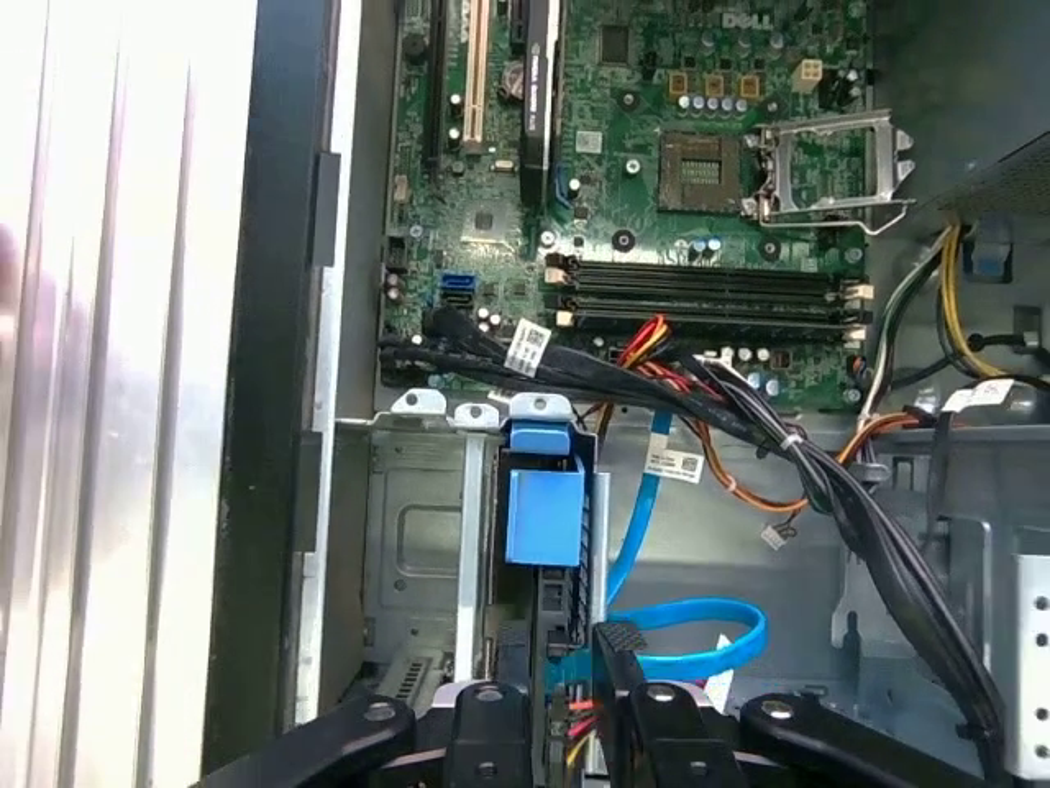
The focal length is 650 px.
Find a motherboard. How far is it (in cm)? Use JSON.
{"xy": [596, 171], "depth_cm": 33.4}
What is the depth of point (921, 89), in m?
0.30
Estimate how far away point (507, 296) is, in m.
0.33
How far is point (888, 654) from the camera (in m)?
0.28
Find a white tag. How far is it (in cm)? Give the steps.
Pixel: (530, 340)
Endpoints: (517, 371), (536, 326)
Span in the image = √((536 - 517)² + (371 - 326)²) = 49 px
Physical span ≈ 1.9 cm
Distance = focal length · physical span / span in the image = 650 · 1.9 / 49 = 25.2 cm
